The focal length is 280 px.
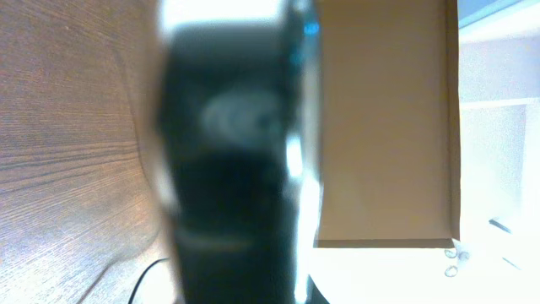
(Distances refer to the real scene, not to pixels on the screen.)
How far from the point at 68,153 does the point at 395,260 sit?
2.846 metres

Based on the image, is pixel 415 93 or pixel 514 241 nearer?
pixel 415 93

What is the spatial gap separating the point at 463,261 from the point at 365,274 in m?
0.897

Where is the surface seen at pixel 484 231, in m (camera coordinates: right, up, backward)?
(1.921, -0.709, -2.430)

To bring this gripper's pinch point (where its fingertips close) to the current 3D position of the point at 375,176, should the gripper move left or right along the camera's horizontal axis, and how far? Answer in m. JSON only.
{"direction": "right", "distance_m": 0.352}

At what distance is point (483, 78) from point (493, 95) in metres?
0.161

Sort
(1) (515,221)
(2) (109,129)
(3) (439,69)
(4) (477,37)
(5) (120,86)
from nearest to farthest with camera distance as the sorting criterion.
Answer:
1. (2) (109,129)
2. (5) (120,86)
3. (3) (439,69)
4. (4) (477,37)
5. (1) (515,221)

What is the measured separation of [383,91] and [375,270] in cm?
223.5

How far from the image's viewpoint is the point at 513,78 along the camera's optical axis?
6.961 ft

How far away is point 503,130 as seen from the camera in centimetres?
226.4

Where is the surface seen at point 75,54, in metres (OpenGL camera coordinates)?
(-0.234, 0.118, -0.326)

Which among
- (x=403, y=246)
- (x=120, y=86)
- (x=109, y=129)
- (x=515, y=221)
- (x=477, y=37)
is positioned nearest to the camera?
(x=109, y=129)

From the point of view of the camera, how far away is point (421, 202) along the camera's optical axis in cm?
90.0

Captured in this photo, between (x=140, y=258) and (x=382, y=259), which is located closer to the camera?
(x=140, y=258)

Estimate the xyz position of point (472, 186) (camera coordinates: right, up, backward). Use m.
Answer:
(1.773, -0.293, -2.375)

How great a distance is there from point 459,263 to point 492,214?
0.531 metres

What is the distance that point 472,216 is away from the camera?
2427mm

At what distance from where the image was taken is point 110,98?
382 millimetres

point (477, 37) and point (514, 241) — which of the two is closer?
point (477, 37)

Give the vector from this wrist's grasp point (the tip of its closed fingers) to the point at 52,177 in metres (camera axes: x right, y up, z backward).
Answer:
(-0.226, 0.008, -0.188)

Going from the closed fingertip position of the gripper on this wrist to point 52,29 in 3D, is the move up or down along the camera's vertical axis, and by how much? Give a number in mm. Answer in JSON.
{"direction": "up", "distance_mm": 168}

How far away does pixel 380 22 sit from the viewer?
877mm

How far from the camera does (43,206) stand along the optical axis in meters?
0.271

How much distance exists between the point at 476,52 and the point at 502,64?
8.56 inches

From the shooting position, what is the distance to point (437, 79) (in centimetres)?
86.4

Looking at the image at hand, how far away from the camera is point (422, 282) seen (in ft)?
8.439

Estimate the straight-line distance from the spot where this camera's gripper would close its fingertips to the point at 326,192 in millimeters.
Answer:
876
